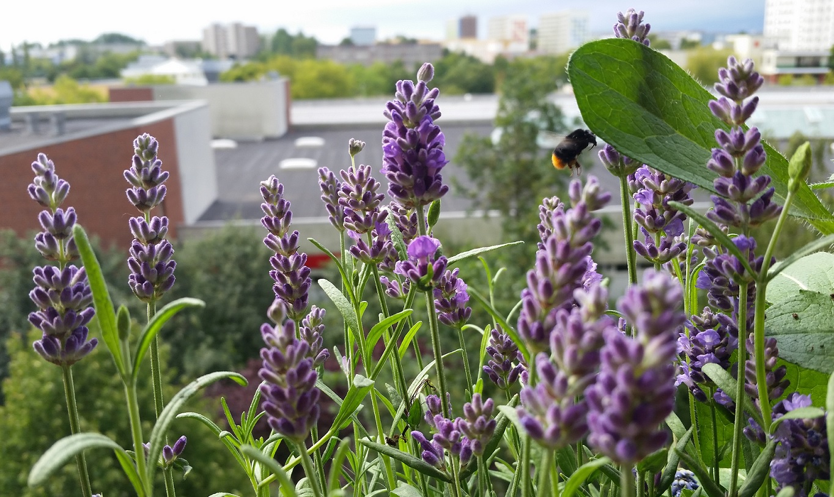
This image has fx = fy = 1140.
[request] The green stem at (x=762, y=317) from the narrow green leaf at (x=101, y=298), distance?
[A] 74 millimetres
[B] 297 millimetres
[C] 149 millimetres
[reply] C
[request] What does the narrow green leaf at (x=101, y=298) measure lengthwise?
[A] 36 millimetres
[B] 357 millimetres
[C] 77 millimetres
[D] 166 millimetres
[reply] A
[request] Actual length of the blooming purple floret at (x=57, y=280), please.
[A] 48 millimetres
[B] 98 millimetres
[C] 200 millimetres
[reply] A
[request] Please tell me the depth of the narrow green leaf at (x=101, y=298) as seen from the camera.
[A] 377 millimetres
[B] 256 millimetres
[reply] B
